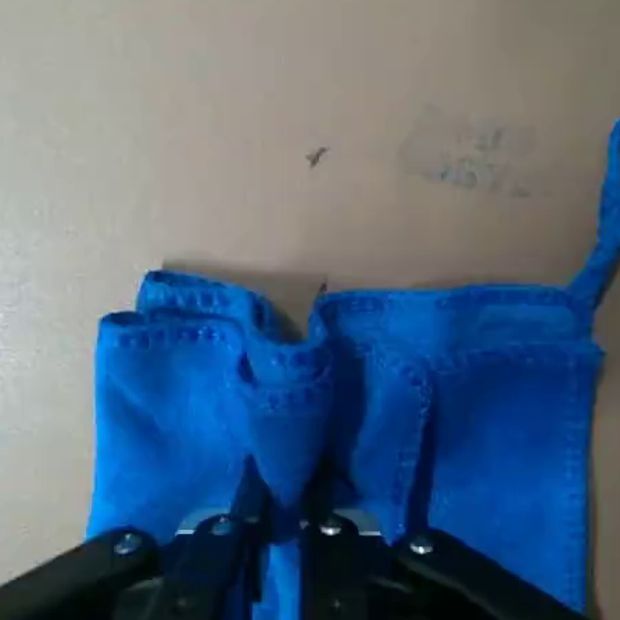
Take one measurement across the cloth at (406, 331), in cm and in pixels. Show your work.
Real size ≈ 12.6 cm
Edge pixels: (140, 291), (599, 360)
Apparent size = √((599 - 140)² + (360 - 291)²) = 464 px
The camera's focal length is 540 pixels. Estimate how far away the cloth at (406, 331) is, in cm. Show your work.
Depth = focal length · real size / apparent size = 540 · 12.6 / 464 = 14.7 cm
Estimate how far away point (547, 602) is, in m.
0.086
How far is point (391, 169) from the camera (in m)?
0.140
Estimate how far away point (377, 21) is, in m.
0.130
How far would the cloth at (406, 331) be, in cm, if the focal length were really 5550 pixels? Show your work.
Depth = focal length · real size / apparent size = 5550 · 12.6 / 464 = 150.7 cm
